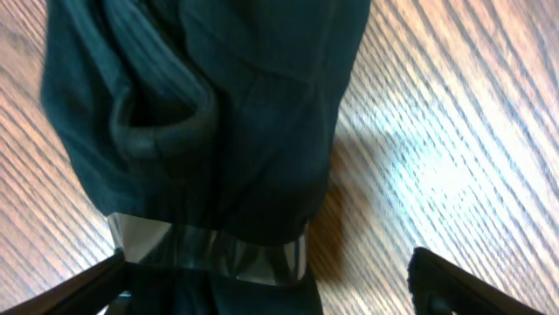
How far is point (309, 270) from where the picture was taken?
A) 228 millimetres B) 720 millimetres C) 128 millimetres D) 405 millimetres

C)

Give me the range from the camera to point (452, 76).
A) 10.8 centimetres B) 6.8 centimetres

A)

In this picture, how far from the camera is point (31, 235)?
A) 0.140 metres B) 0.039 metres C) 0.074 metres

A)

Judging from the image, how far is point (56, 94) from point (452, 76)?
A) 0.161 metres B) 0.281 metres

A)

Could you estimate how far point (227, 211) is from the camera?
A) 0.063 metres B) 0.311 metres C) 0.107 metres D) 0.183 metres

C)

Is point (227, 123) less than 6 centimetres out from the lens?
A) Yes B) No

B)

